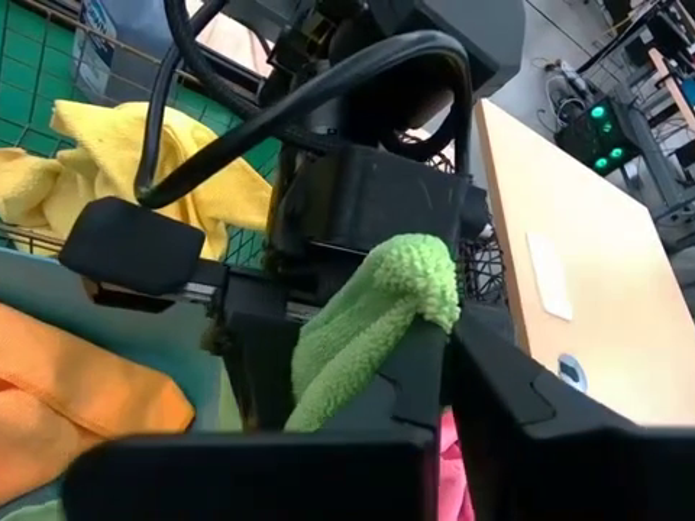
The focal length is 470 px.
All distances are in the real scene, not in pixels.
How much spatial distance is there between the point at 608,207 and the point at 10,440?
4.517 ft

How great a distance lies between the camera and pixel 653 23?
385.5 cm

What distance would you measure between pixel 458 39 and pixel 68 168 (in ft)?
1.13

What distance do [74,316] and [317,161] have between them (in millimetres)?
317

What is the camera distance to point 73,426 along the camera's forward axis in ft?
1.21

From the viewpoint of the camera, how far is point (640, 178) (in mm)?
3247

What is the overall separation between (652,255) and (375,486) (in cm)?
154.2

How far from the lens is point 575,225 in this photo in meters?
1.09

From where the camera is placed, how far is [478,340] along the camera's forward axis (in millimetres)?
84

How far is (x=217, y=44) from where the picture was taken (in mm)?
700

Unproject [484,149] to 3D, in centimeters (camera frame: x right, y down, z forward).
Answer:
(31.2, -25.1, 103.8)

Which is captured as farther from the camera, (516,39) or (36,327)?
(36,327)

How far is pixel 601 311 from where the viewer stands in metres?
0.96

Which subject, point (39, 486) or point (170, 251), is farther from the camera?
point (39, 486)

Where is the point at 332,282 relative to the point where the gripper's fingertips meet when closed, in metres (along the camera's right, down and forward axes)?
(-0.026, -0.010, 0.068)

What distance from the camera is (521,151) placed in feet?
3.67

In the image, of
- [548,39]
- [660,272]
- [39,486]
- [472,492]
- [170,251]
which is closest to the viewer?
[472,492]

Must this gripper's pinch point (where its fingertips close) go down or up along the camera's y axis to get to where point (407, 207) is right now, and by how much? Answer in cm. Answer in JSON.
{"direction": "up", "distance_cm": 3.6}

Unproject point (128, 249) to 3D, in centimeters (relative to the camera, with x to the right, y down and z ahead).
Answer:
(-7.3, -0.4, 16.5)

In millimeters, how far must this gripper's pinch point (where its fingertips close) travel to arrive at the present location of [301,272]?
83

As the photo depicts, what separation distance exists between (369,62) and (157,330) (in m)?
0.34

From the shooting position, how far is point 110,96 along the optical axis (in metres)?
0.52

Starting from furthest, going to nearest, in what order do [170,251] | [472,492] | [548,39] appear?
[548,39] > [170,251] > [472,492]

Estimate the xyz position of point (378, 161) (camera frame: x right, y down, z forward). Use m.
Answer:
(0.010, -0.032, 0.151)

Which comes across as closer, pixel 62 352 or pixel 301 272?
pixel 301 272

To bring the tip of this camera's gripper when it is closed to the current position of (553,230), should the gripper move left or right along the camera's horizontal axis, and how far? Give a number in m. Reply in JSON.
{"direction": "right", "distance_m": 0.443}

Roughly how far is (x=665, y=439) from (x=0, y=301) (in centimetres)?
43.5
